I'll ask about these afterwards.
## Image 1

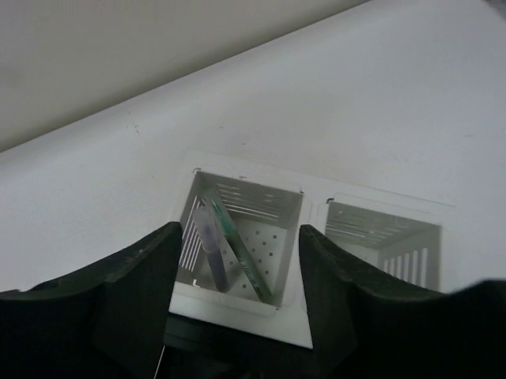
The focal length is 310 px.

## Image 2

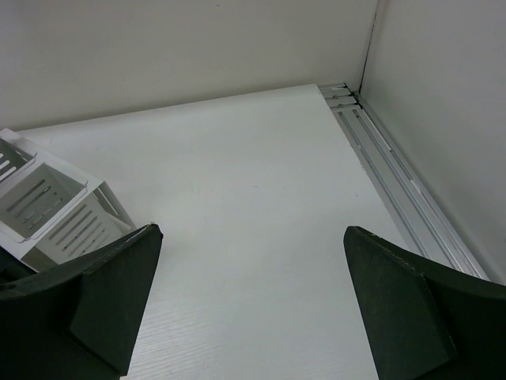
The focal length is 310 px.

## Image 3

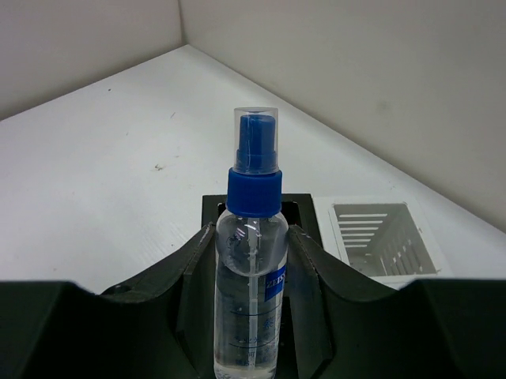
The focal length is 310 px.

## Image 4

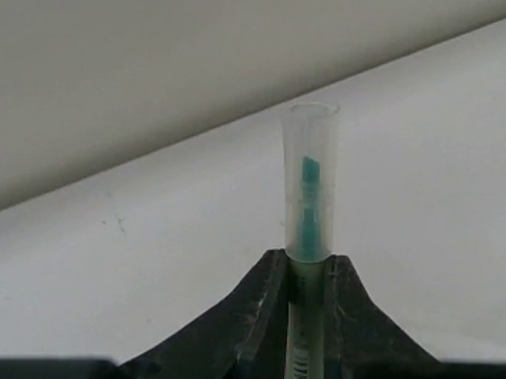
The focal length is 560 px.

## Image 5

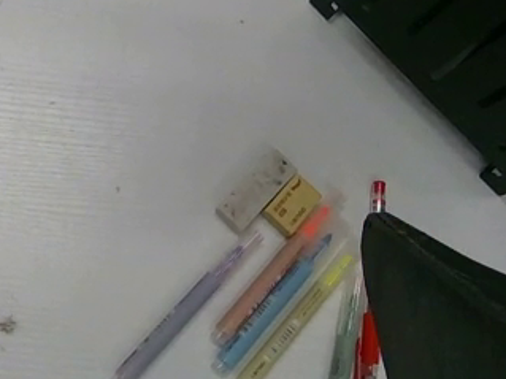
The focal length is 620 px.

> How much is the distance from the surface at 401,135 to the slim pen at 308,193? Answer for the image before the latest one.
About 26.1 centimeters
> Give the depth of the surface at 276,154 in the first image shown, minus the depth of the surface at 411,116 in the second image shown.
-17.8 centimeters
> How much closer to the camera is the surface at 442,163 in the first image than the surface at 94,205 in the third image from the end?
8.5 centimeters
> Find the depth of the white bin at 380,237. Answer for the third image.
About 33.8 centimeters
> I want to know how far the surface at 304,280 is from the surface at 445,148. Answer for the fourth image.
About 27.4 centimeters
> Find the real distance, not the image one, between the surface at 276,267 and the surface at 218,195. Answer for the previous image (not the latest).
About 23.9 centimeters
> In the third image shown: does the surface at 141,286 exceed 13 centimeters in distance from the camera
No
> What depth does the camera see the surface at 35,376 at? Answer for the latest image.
About 32.5 centimeters
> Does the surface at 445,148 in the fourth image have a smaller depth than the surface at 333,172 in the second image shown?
Yes
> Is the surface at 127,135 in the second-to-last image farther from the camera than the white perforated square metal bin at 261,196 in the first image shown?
Yes
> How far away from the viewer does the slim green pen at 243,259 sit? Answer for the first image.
About 25.4 centimeters
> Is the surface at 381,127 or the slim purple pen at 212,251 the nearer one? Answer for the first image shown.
The slim purple pen at 212,251
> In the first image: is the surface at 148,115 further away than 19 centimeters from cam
Yes
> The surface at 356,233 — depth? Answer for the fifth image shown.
About 39.7 centimeters
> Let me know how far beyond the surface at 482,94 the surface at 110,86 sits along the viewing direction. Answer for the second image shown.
About 17.7 centimeters
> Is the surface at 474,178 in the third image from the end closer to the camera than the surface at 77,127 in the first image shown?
No
